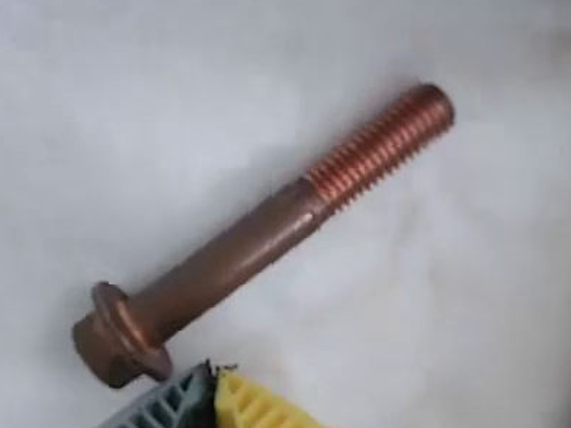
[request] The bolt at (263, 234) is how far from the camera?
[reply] about 0.119 m
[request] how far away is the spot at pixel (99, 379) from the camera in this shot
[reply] about 0.120 m
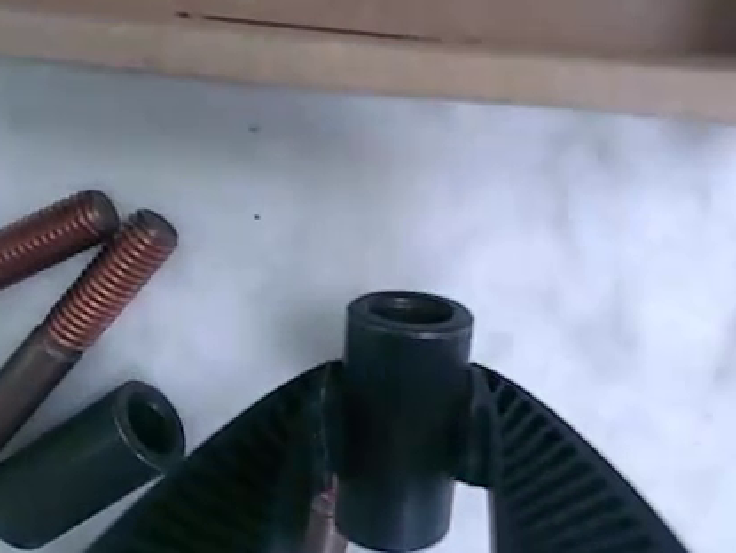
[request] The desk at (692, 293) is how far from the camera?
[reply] about 0.133 m
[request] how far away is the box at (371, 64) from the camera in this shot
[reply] about 0.091 m
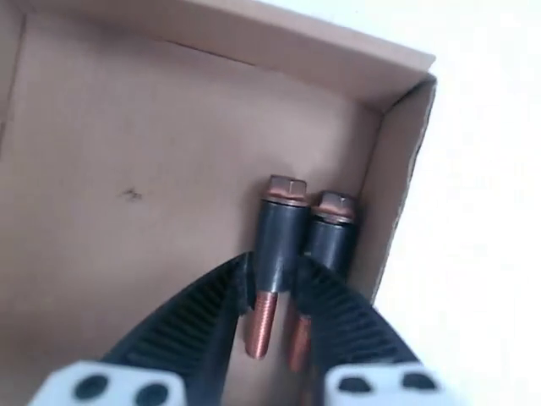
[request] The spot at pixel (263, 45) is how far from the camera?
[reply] about 0.128 m
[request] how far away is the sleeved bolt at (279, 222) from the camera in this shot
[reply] about 0.142 m
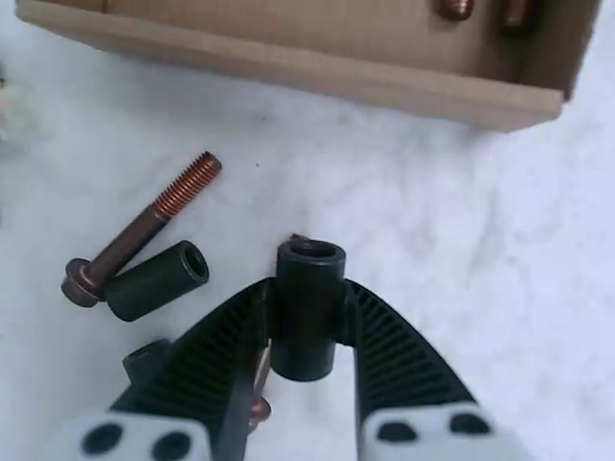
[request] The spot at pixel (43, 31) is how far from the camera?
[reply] about 0.164 m
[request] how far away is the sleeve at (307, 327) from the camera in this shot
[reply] about 0.120 m
